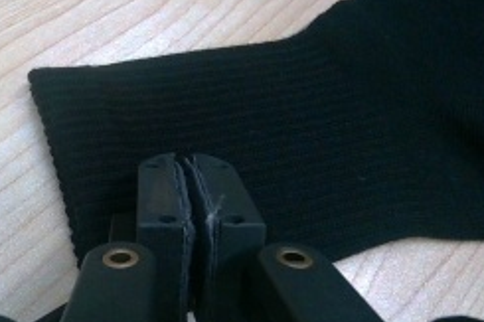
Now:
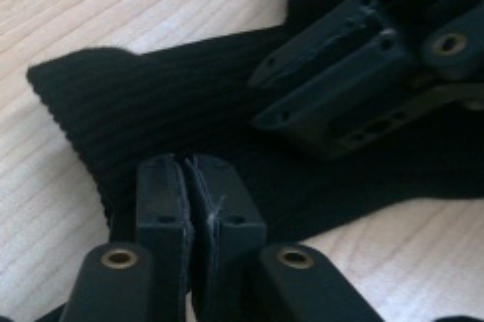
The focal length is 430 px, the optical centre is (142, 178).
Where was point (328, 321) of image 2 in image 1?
on the gripper
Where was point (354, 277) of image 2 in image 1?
out of view
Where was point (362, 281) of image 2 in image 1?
out of view
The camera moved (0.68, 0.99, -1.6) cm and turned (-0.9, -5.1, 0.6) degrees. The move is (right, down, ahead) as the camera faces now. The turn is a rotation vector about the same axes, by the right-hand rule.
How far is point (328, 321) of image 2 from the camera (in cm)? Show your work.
In image 1: it moves with the camera, so can't triangulate
Depth by eye ≈ 5.5 cm
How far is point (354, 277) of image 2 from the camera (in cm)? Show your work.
In image 1: out of view, so can't triangulate
Depth by eye ≈ 11.9 cm
